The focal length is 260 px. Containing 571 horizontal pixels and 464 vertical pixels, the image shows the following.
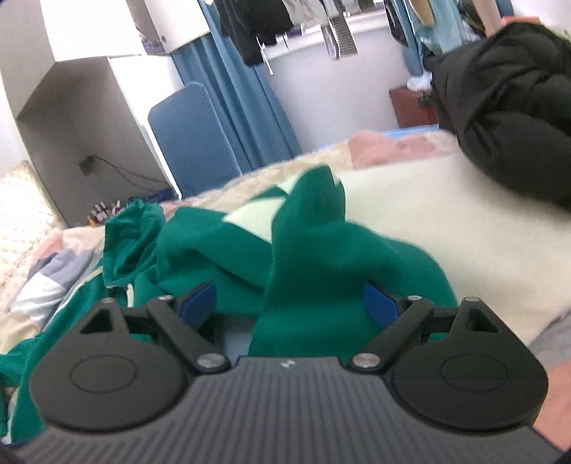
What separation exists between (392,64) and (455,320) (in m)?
2.41

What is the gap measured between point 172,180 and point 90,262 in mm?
768

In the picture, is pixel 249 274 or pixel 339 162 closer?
pixel 249 274

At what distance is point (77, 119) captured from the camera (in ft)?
3.50

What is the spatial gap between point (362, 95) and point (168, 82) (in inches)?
60.48

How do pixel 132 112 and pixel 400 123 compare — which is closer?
pixel 132 112

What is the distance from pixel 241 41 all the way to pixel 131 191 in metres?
0.99

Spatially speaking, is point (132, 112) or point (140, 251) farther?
point (132, 112)

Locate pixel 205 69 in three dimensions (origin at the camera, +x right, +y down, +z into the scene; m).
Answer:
(-0.652, -1.203, 1.768)

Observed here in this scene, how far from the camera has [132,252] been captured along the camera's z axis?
1.463ft

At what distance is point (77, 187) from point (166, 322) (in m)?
1.51

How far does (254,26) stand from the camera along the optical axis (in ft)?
3.15

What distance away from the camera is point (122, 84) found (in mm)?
1035

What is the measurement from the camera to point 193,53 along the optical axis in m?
1.68

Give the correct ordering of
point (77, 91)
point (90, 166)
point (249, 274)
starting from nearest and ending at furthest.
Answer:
point (249, 274) → point (77, 91) → point (90, 166)

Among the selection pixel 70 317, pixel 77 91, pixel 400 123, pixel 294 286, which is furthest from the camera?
pixel 400 123

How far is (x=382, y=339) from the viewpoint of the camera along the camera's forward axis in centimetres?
6.5

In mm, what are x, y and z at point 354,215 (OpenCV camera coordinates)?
(68, -6, 266)

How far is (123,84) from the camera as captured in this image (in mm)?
1049

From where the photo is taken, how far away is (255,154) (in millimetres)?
1921

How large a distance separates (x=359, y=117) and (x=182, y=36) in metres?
1.63

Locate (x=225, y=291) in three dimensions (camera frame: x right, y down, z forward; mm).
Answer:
(-59, 65, 235)

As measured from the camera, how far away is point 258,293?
226mm
